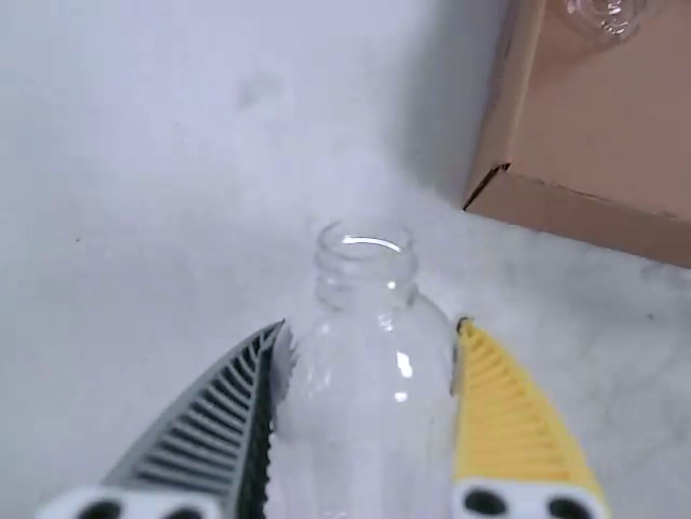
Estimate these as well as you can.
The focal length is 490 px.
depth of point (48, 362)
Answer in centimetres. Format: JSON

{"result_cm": 20}

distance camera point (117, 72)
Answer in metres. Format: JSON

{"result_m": 0.22}

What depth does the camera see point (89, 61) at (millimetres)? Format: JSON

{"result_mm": 223}

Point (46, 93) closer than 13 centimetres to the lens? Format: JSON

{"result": false}

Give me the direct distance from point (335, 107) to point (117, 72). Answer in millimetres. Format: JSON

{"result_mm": 101}

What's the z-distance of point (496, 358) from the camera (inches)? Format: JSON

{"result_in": 4}

